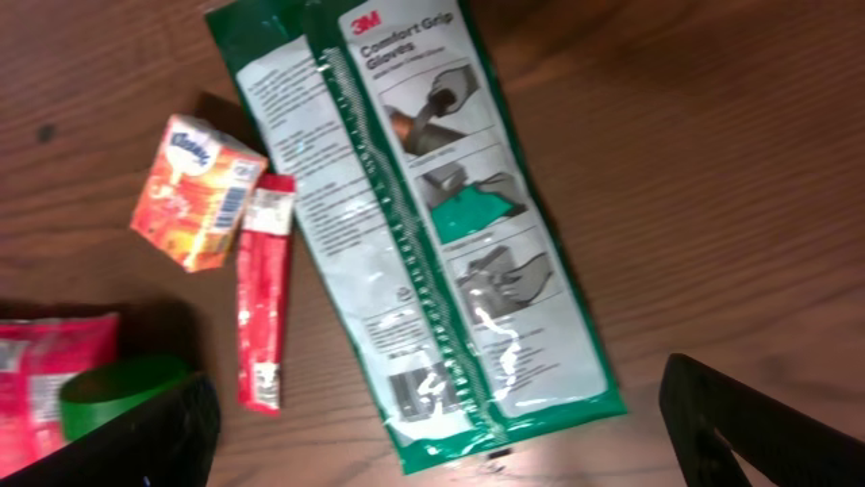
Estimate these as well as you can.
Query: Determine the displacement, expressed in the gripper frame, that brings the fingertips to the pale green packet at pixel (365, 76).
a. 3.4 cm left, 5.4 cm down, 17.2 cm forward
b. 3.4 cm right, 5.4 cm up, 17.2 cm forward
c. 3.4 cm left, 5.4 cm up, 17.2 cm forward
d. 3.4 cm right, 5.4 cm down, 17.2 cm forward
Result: c
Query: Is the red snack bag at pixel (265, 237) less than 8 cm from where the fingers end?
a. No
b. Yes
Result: a
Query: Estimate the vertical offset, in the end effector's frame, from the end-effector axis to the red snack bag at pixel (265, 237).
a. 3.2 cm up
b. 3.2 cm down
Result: b
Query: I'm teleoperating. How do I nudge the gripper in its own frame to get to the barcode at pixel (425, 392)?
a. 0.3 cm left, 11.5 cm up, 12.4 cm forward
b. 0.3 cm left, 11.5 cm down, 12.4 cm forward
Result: b
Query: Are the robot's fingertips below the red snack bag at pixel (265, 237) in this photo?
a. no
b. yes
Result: b
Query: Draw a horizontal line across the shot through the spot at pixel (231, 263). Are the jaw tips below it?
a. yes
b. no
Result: a
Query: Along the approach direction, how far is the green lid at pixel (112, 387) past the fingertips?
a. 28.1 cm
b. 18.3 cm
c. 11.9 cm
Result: c
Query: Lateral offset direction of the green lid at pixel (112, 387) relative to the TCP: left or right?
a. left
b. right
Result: a
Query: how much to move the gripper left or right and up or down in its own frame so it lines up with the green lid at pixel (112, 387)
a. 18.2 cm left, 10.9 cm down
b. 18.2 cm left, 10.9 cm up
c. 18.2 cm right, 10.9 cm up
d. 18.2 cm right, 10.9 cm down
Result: a
